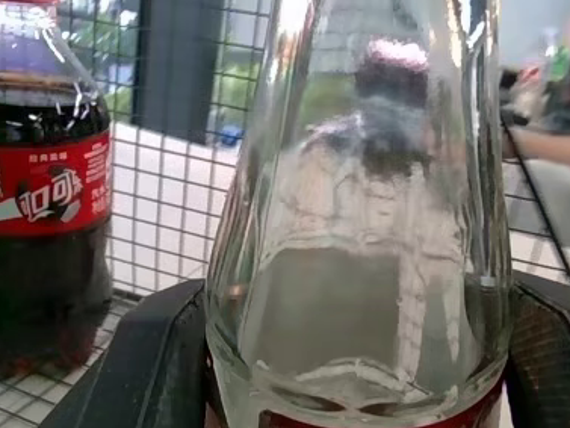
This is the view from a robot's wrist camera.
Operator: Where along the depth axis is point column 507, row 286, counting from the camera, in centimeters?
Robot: About 7.9 centimeters.
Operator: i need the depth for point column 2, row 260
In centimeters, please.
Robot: I'd say 22.6 centimeters.
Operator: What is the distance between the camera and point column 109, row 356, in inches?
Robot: Point column 109, row 356 sits about 2.9 inches away.
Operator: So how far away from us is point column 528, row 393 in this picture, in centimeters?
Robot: Point column 528, row 393 sits about 8.2 centimeters away.
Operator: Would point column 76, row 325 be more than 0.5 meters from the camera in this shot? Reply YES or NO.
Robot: NO.
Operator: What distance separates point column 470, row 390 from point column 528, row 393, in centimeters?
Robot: 1.4 centimeters
